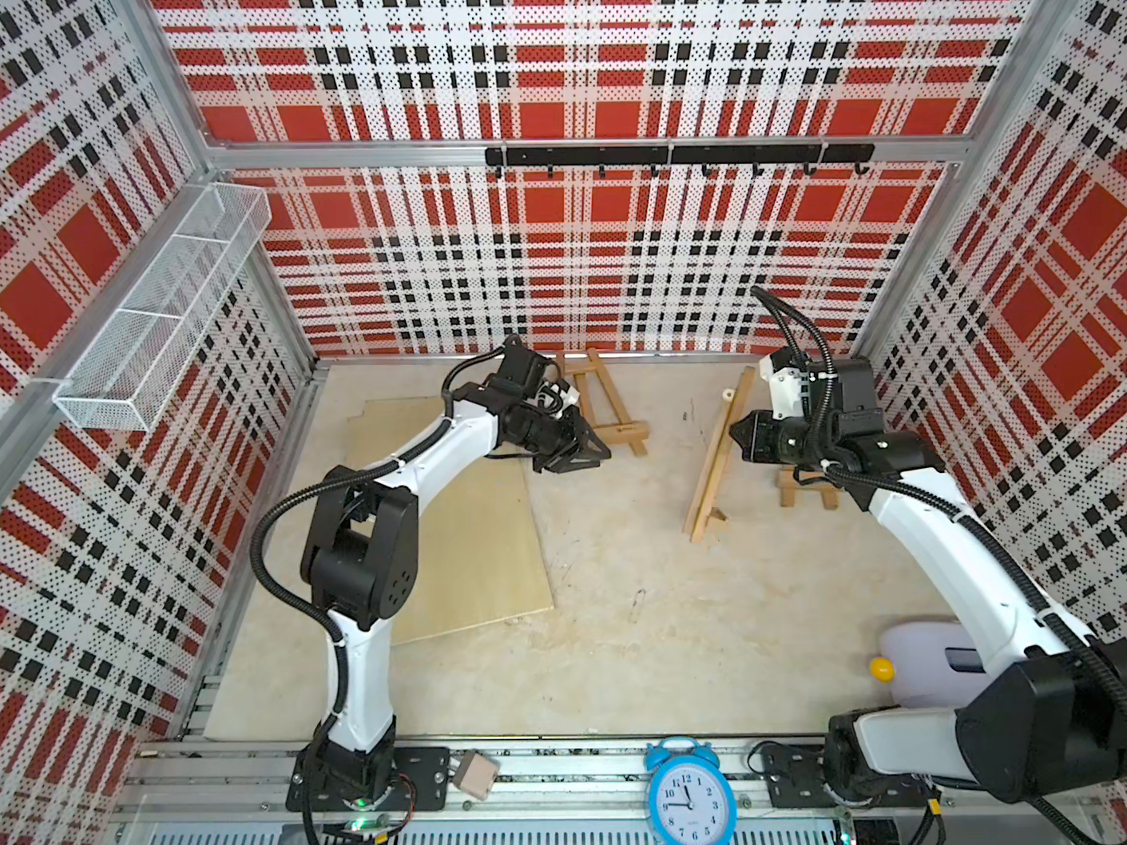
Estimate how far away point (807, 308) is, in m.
1.198
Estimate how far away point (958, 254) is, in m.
0.982
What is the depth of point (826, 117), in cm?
89.0
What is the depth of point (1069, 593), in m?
0.770
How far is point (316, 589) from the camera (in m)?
0.549
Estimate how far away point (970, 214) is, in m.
0.949
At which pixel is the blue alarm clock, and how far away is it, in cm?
(695, 811), 70.3 cm
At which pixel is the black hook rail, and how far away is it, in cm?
(549, 154), 89.8 cm
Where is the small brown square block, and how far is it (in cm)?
(475, 775), 73.7 cm
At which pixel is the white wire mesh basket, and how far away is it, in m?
(119, 378), 0.695 m
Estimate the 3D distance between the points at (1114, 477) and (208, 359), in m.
1.271
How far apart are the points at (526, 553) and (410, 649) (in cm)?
21.9
